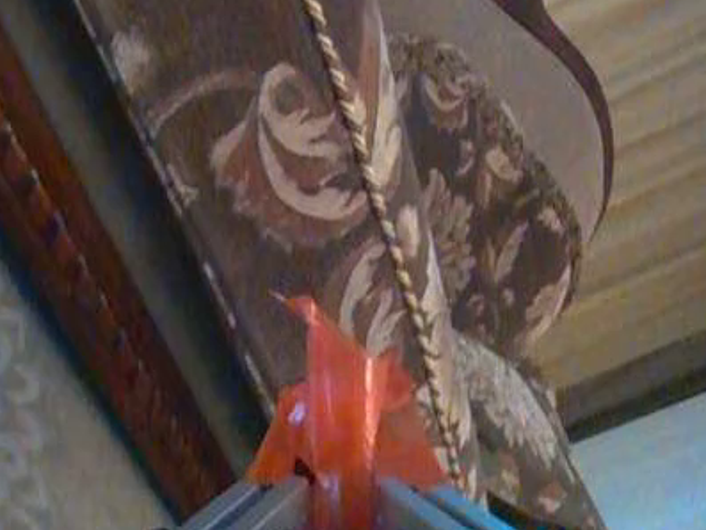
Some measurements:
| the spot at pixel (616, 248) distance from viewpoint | 267 cm |
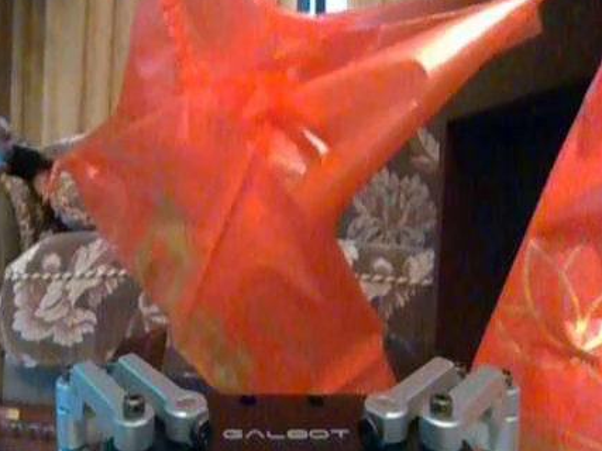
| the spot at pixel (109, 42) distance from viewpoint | 239 cm |
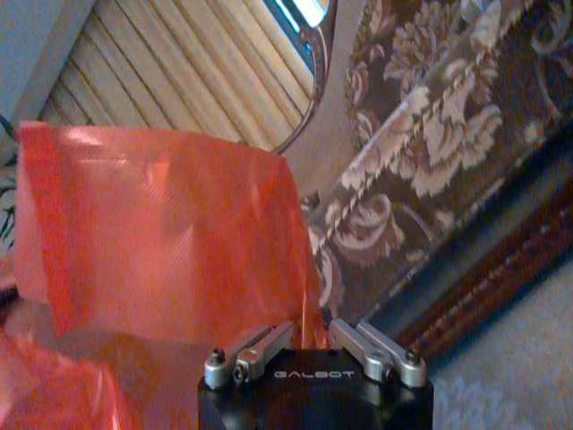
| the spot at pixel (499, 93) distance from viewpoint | 54 cm |
